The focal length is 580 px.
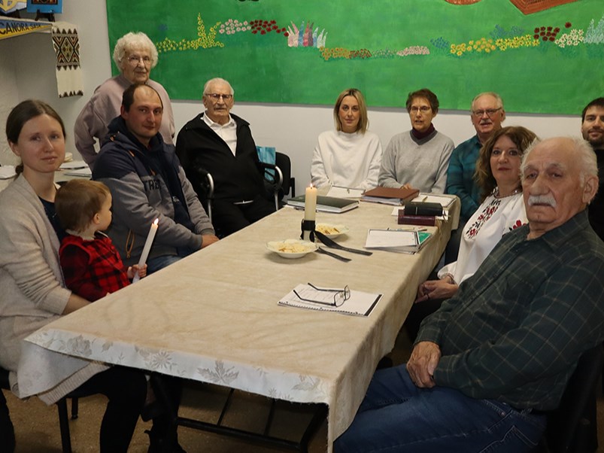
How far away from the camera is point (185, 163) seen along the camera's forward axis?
3.87 meters

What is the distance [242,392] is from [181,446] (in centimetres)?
47

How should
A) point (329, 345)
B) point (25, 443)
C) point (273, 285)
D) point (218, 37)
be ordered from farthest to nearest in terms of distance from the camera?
1. point (218, 37)
2. point (25, 443)
3. point (273, 285)
4. point (329, 345)

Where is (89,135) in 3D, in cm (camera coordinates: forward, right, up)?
(380, -138, 60)

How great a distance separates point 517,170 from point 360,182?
1.72 meters

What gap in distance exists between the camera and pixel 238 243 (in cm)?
223

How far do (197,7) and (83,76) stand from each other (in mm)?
1260

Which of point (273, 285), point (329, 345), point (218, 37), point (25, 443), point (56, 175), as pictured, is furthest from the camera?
point (218, 37)

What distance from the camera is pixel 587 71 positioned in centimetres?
379

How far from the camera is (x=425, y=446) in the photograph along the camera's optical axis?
1.48 metres

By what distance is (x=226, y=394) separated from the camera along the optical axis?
265 centimetres

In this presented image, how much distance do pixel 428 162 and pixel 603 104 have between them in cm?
106

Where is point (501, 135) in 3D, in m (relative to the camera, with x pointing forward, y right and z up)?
(2.28, 0.79, 0.36)

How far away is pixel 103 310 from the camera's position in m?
1.55

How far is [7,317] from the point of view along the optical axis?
1.78 m

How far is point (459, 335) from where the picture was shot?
1.65m

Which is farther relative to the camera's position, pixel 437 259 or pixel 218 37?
pixel 218 37

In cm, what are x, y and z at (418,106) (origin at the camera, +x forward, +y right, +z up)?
(372, 75, 77)

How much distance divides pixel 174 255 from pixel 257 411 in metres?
0.81

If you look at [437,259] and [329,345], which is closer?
[329,345]

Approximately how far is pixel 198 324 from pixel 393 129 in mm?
3204

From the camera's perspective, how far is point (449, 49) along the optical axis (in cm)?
406

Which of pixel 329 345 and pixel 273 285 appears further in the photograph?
pixel 273 285
